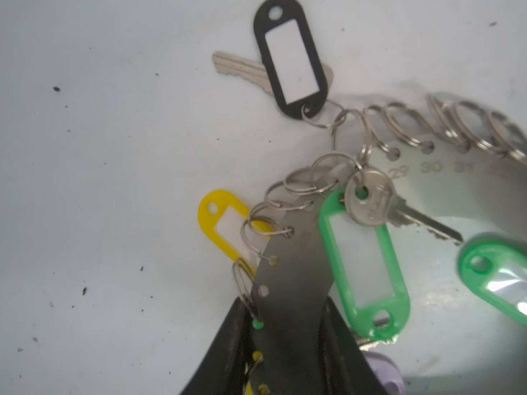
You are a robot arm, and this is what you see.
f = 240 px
Question: Is the green key tag at pixel [360, 252]'s width under 0.01 m?
Answer: nope

Question: Can you tell how far the green key tag at pixel [360, 252] is from the camera? Give it in meters.
Answer: Somewhere near 0.082 m.

Question: What distance is the small silver metal key at pixel [375, 205] from the camera at? Give it in meters.
Answer: Looks like 0.081 m.

Question: Let me know the depth of the black tag at pixel [281, 28]. Give it in meters.
Answer: 0.103 m or so.

